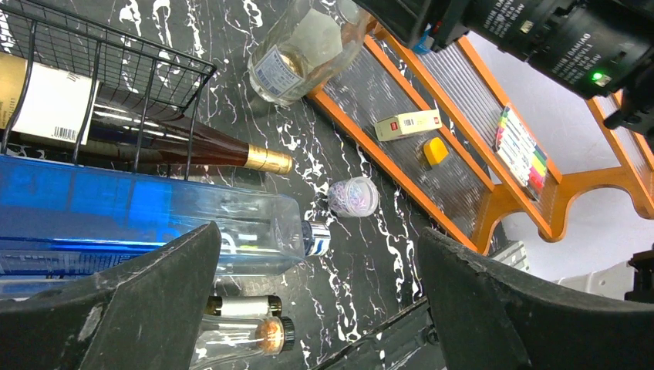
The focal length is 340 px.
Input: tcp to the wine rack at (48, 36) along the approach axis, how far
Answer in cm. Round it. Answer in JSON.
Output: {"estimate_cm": 26}
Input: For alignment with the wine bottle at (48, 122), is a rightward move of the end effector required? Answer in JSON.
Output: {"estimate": false}
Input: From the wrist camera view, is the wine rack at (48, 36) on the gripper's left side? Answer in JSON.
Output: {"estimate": true}
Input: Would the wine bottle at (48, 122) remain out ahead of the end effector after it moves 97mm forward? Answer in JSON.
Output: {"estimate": true}
